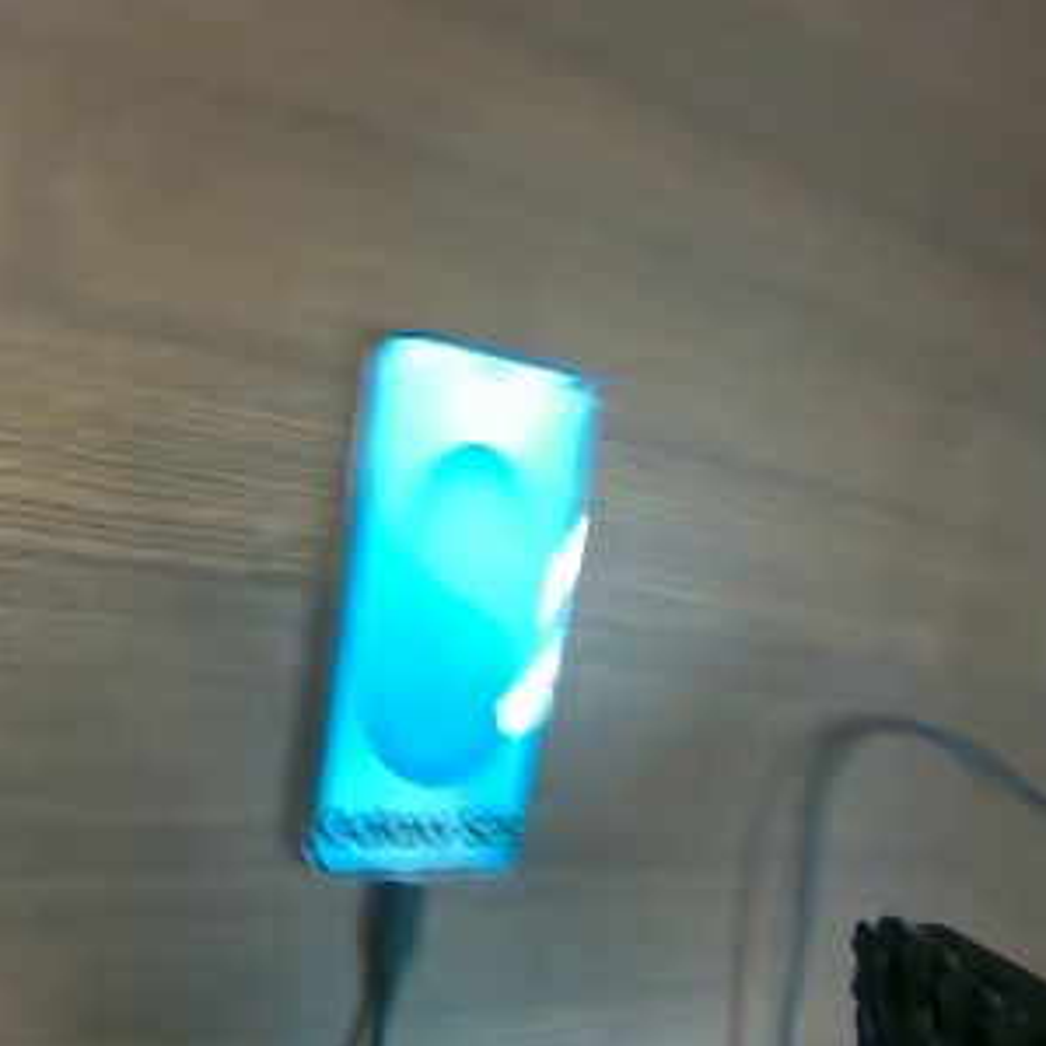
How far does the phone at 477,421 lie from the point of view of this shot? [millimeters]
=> About 309 millimeters.
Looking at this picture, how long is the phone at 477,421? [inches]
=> About 5.7 inches.
